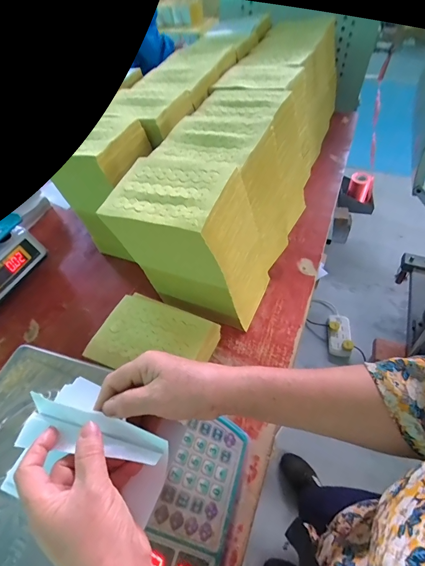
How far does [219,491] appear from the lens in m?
0.336

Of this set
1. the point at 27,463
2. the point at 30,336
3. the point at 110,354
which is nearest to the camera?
the point at 27,463

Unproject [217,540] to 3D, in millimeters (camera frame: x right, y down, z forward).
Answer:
(5, 267, 314)

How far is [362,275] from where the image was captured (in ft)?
5.371

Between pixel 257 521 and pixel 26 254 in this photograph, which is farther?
pixel 257 521

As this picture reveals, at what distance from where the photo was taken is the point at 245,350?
1.591ft

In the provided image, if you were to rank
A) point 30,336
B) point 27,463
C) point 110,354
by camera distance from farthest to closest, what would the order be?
point 30,336, point 110,354, point 27,463

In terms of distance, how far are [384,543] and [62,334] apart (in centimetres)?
51.4

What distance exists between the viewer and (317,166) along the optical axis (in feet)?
2.461

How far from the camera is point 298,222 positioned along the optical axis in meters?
0.655

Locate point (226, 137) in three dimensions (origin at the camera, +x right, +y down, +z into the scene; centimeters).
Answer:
(2.1, -21.2, 44.0)

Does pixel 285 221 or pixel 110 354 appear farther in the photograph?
pixel 285 221

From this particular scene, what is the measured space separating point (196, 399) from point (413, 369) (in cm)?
21.6

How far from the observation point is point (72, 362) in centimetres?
38.8

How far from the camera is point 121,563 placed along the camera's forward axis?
20.8 centimetres

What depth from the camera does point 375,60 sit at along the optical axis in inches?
43.96

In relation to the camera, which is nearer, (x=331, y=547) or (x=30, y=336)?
(x=331, y=547)

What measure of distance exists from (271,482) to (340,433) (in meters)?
0.970

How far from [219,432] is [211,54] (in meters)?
0.758

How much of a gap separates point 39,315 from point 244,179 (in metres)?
0.449

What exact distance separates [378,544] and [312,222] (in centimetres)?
54.4

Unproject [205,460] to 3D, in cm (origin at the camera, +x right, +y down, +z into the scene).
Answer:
(-0.8, 20.3, 34.5)

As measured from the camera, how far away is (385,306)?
1538mm
